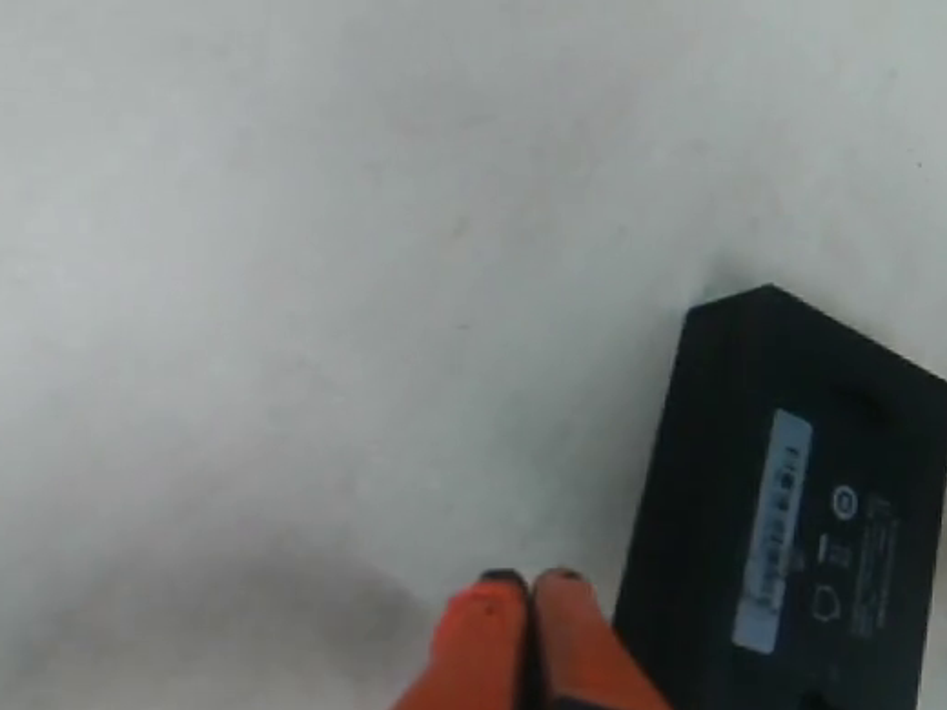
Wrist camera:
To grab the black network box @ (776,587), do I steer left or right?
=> right
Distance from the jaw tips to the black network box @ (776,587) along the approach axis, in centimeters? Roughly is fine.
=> 2 centimeters
